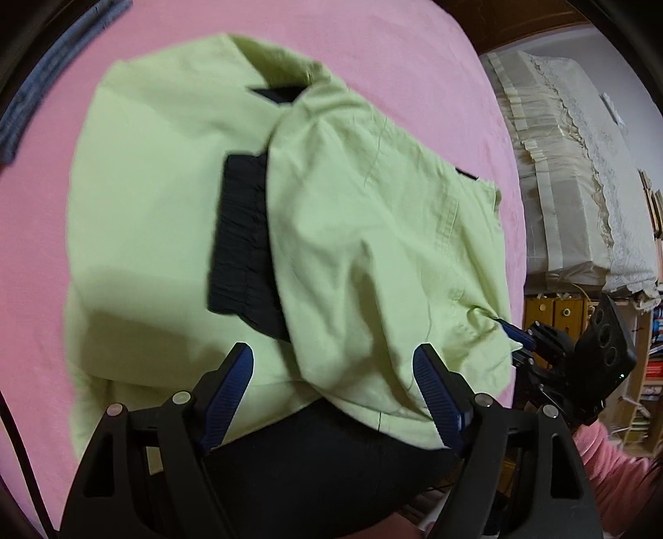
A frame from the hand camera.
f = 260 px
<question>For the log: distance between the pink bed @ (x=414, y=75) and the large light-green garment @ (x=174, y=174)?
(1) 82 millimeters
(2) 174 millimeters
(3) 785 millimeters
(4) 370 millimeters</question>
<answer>4</answer>
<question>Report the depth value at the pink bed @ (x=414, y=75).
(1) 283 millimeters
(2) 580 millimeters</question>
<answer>1</answer>
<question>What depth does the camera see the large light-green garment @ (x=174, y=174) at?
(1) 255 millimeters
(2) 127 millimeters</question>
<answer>2</answer>
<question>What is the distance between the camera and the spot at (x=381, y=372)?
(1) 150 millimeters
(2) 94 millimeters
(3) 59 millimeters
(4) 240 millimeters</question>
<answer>1</answer>
